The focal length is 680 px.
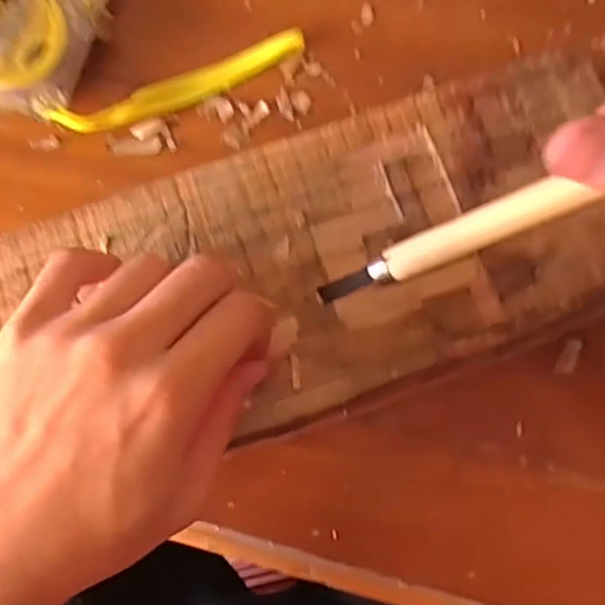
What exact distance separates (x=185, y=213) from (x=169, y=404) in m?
0.108

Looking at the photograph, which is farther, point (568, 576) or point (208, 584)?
point (208, 584)

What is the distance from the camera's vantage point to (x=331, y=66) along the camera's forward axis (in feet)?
1.162

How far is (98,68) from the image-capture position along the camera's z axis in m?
0.341

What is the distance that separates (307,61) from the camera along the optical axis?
0.352 meters

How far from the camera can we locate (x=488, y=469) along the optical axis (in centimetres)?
32.2

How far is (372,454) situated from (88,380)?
0.502ft

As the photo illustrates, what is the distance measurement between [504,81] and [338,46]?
8.5 cm

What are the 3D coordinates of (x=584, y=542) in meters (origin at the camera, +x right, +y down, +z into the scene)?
(0.118, 0.105, 0.318)

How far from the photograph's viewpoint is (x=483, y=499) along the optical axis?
1.045ft

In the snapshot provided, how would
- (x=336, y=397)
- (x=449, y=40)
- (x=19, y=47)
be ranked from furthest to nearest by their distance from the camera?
(x=449, y=40) > (x=19, y=47) > (x=336, y=397)

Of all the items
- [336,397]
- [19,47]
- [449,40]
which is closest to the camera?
[336,397]

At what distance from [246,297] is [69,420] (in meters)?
0.075

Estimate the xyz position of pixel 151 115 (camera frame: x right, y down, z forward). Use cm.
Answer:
(-7.5, -9.0, 33.2)

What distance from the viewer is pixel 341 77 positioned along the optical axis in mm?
353

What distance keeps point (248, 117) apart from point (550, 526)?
0.762 feet

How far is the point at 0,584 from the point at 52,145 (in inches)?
8.62

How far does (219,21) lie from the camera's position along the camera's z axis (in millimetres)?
355

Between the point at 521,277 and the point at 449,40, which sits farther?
the point at 449,40

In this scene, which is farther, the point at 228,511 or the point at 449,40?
the point at 449,40

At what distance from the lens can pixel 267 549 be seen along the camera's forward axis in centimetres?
30.9

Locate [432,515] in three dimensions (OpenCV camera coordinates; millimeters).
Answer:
(56, 96, 316)

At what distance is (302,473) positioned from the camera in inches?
12.20
